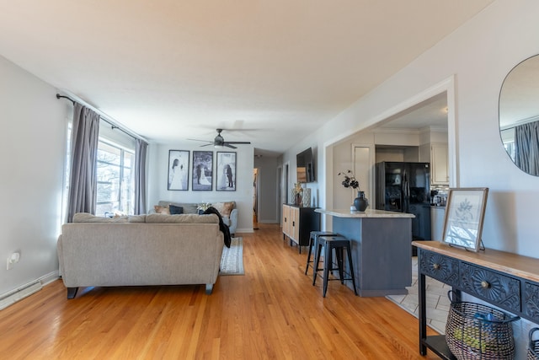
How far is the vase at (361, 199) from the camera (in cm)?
319.9
